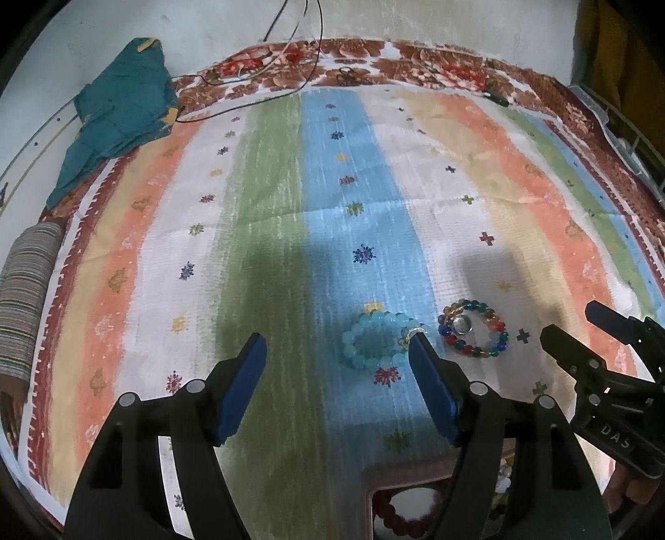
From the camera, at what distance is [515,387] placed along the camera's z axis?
0.174 metres

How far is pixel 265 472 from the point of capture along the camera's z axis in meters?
0.147

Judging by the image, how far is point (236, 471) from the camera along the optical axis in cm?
14.5

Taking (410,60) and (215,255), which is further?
(410,60)

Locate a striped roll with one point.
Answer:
(25, 291)

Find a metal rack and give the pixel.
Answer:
(632, 137)

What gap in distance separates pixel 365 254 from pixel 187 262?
194mm

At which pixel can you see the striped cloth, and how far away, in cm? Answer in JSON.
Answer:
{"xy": [274, 200], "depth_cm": 29.4}

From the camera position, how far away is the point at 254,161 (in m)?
0.339

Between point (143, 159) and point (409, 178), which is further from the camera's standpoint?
point (143, 159)

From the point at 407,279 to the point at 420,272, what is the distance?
1.6 centimetres

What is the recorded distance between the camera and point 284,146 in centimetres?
35.5

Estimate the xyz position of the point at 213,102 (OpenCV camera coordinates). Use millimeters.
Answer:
(-322, -445, 493)

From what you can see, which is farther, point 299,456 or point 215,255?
point 215,255

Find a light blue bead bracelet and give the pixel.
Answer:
[376, 341]

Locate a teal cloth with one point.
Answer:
(121, 112)

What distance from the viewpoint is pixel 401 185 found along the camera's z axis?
29.9 centimetres

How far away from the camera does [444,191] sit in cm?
29.1

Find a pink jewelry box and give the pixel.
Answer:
(410, 499)

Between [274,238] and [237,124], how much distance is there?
1.036ft

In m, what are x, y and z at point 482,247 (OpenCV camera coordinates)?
(0.160, -0.029, 0.248)

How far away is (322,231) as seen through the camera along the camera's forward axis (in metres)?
0.269

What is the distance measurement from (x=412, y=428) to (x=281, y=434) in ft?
0.335
